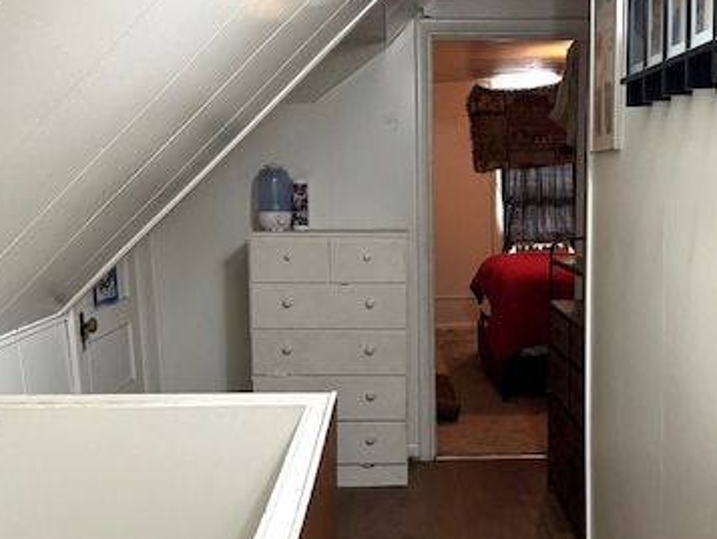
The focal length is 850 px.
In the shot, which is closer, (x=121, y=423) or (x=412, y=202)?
(x=121, y=423)

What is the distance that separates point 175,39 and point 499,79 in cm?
551

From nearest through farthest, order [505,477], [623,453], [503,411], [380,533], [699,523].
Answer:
[699,523]
[623,453]
[380,533]
[505,477]
[503,411]

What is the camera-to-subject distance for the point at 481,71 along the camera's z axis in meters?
6.02

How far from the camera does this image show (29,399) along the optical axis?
1.84m

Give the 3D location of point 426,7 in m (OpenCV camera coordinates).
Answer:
(0.30, -1.13, 3.76)

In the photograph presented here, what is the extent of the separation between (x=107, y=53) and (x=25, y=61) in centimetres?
18

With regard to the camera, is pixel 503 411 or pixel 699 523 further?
pixel 503 411

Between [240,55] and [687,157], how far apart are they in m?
0.91

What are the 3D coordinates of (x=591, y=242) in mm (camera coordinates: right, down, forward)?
(697, -81, 2517)

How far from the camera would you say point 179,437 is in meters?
1.80

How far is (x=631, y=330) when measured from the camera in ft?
6.90

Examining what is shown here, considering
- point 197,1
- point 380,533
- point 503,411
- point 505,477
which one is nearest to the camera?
point 197,1

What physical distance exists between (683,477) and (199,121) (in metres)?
1.31

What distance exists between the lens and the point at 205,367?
4.02m

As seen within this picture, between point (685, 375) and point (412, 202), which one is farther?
point (412, 202)

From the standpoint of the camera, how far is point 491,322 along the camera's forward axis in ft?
16.2

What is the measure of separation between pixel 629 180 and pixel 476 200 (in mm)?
5011

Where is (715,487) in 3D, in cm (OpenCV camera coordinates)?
(66, 40, 153)

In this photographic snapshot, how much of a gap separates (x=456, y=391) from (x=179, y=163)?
333cm

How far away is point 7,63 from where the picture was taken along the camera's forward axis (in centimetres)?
87

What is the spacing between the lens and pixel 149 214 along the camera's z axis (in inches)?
103

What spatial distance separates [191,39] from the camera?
131 centimetres
